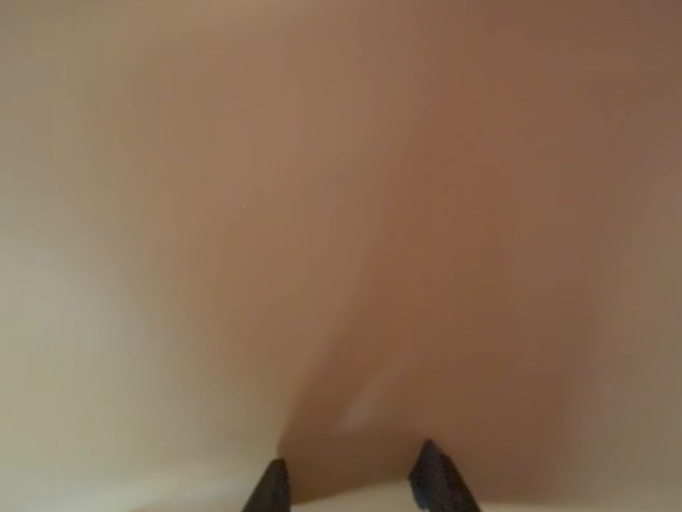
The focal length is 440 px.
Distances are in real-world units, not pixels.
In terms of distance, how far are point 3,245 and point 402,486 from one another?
8.9cm

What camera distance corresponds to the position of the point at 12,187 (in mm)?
80

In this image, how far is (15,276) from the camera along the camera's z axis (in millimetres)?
85

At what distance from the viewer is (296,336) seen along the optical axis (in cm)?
8.8

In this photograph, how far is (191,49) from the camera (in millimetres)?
73

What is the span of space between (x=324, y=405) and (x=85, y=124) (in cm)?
6.6

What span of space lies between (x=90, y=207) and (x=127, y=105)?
19 mm

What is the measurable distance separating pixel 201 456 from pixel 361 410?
35mm

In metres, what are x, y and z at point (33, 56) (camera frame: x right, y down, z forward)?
(-0.051, -0.031, 0.074)

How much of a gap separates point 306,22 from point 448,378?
6.6 centimetres

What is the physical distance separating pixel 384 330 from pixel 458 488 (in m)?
0.030

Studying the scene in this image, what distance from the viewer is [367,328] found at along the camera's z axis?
3.40 inches

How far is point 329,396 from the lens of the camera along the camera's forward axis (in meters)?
0.091

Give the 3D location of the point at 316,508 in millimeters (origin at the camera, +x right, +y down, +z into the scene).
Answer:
(-5, 50, 98)

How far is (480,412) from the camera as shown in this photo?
8.9 cm

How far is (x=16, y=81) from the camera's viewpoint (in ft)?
0.246

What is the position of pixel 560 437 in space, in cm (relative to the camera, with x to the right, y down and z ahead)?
(4.4, 3.4, 8.9)

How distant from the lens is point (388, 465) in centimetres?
9.4
